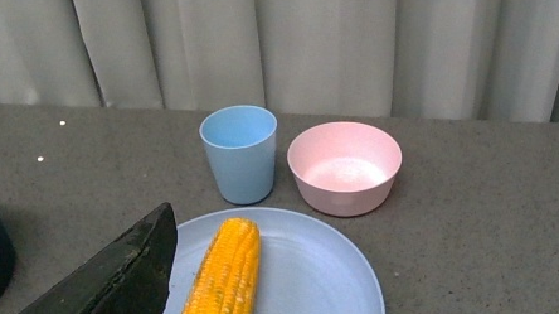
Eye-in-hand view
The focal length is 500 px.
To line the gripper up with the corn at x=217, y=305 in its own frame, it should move 9 cm left and 24 cm down.
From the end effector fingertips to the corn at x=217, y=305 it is 30 cm.
